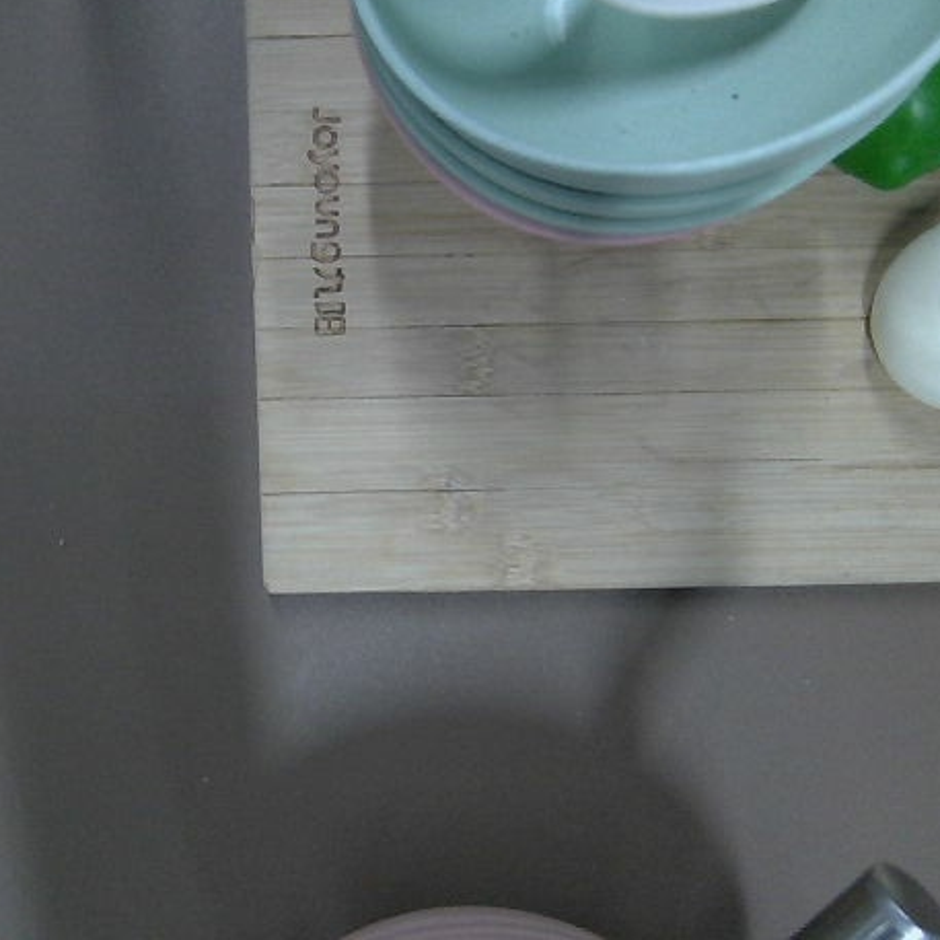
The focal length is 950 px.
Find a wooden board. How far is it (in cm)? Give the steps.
Position in the image: (519, 414)
Endpoints: (256, 287), (875, 280)
Apparent size = √((875 − 256)² + (287 − 280)²) = 619 px
Physical size ≈ 19.9 cm
Depth = focal length × physical size ÷ apparent size = 950 × 19.9 ÷ 619 = 30.5 cm
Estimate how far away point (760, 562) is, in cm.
31.4
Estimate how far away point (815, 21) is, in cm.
22.7
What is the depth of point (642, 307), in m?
0.31
